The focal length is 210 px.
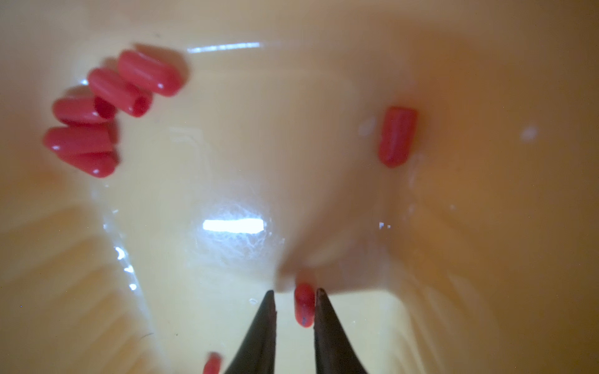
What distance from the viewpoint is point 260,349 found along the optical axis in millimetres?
64

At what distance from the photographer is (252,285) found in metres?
0.104

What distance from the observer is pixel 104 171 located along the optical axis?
0.085 meters

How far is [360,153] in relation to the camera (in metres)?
0.076

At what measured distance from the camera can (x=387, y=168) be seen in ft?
0.250

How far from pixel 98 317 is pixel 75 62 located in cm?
10.6

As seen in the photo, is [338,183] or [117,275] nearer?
[338,183]

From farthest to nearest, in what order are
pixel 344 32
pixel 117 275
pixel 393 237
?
pixel 117 275
pixel 393 237
pixel 344 32

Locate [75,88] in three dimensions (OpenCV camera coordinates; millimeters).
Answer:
(-81, -33, 78)

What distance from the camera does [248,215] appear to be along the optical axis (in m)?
0.091

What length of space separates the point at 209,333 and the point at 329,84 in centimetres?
13.5

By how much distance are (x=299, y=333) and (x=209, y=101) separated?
11.4 cm

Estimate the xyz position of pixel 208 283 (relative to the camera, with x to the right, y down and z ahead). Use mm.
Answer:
(-43, 47, 107)

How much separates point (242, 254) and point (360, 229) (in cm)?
5.4

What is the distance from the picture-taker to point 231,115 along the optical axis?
0.077 metres

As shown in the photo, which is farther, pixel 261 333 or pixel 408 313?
pixel 408 313

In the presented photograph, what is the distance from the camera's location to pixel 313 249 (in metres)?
0.093

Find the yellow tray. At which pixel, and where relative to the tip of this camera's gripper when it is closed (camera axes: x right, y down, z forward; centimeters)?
(259,130), offset (-1.3, -6.9, -1.8)
